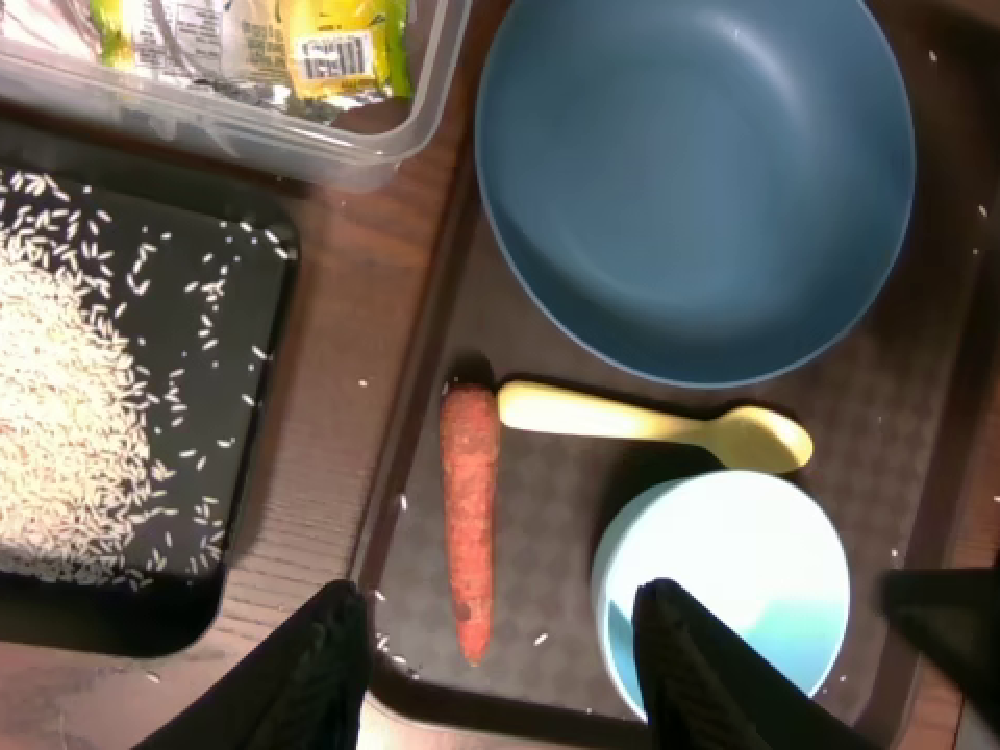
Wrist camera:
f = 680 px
Give the up/down error between the gripper's forward axis and the blue plate at (x=694, y=142), measured in the wrist camera view.
2.9 cm up.
Should you shift left or right to be lined up with the carrot at (x=469, y=419)?
Pretty sure it's left.
What is the distance between the camera and the smooth yellow spoon at (x=755, y=438)?
Depth: 33.3 cm.
Is the light blue bowl at (x=728, y=532) positioned less than 13 cm from the arm's fingertips? (Y/N)
N
